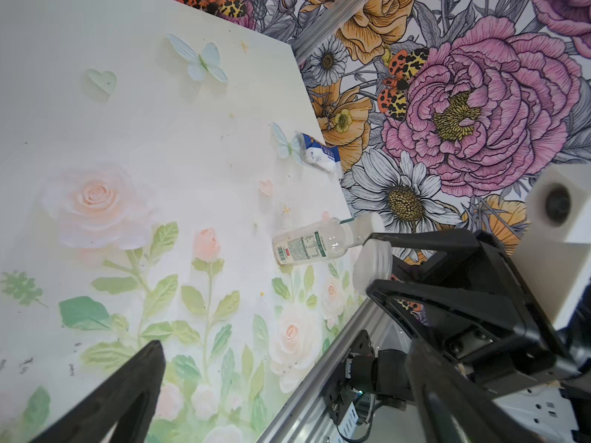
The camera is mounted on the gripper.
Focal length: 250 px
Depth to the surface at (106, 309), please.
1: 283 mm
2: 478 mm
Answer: 1
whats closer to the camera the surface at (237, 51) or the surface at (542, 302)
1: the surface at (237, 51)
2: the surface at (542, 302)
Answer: 2
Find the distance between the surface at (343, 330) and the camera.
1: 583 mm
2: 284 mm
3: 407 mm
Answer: 1
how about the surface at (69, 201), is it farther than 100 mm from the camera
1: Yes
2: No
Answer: 1
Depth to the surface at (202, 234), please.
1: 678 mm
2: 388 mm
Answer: 2
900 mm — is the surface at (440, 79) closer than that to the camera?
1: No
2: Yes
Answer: 2
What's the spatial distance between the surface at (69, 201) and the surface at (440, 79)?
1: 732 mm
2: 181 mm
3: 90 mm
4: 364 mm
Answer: 1
